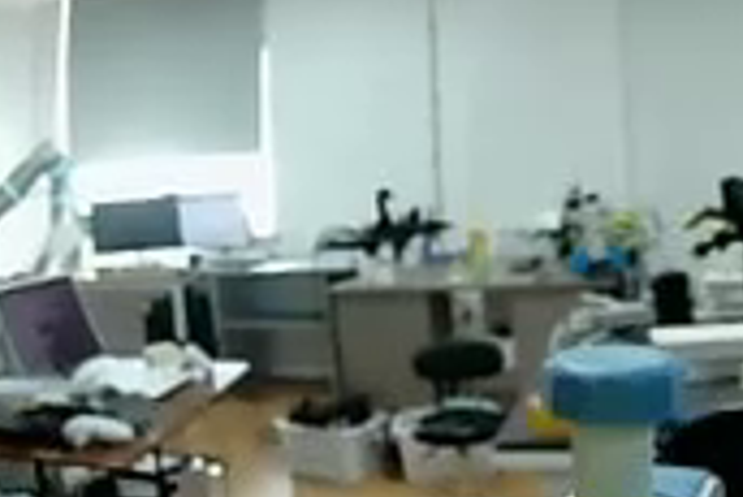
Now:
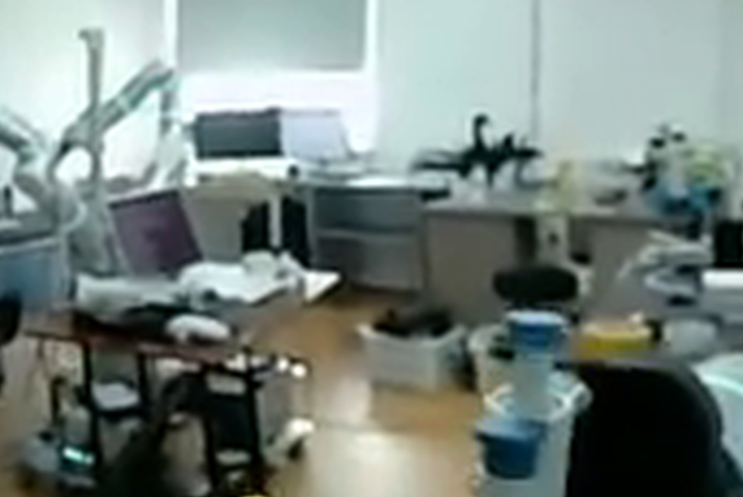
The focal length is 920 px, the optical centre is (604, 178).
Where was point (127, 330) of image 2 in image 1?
[21, 435]
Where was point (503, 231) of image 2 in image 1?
[417, 308]
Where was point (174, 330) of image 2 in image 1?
[72, 433]
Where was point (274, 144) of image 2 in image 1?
[173, 234]
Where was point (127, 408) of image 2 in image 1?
out of view
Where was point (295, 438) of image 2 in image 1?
out of view
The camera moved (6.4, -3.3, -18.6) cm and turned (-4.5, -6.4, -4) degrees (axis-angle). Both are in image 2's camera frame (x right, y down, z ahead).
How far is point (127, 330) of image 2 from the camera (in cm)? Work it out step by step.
In image 1: (21, 435)
Lens distortion: too large to triangulate
Estimated depth ≈ 169.9 cm
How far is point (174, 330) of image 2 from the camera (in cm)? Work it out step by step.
In image 1: (72, 433)
Lens distortion: too large to triangulate
Estimated depth ≈ 170.0 cm
